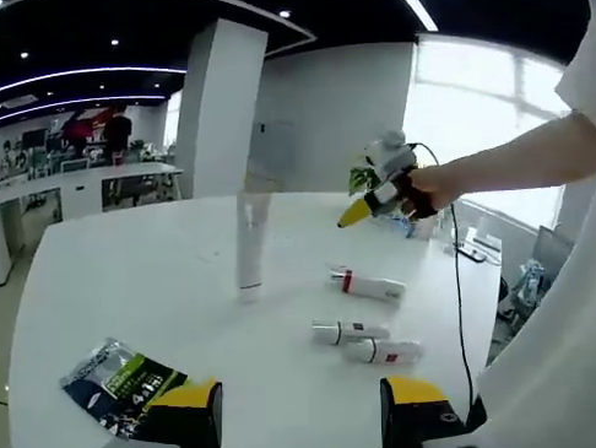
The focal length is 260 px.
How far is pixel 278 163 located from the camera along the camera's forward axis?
3.551 meters

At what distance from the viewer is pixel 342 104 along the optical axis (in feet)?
9.290

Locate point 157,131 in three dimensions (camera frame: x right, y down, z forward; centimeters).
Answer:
(-340.1, -239.5, 544.7)

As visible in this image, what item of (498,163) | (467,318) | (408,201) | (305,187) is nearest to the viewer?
(498,163)

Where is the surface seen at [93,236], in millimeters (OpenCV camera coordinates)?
(-605, 9, 596)

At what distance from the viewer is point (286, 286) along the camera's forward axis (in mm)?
495

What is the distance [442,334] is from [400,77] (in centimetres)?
277.8

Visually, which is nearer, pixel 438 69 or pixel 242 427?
pixel 242 427

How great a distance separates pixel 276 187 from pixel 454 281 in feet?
10.317

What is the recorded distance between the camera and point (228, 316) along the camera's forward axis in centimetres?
38.0

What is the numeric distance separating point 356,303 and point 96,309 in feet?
1.562

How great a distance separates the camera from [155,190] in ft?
10.201

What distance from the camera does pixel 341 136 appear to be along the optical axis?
2.893m

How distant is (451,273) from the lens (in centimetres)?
69.6

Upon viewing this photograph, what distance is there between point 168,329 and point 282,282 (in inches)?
9.67

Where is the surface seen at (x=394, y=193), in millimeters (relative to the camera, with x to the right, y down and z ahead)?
(144, -49, 370)

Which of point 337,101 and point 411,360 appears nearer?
point 411,360

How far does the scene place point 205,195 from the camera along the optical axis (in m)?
2.755

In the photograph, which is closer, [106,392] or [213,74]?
[106,392]

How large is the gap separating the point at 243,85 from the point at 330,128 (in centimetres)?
114.0

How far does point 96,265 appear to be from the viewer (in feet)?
1.486

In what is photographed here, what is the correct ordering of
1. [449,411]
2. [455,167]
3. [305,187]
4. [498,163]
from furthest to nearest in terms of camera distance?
1. [305,187]
2. [455,167]
3. [498,163]
4. [449,411]

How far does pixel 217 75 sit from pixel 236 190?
1390mm
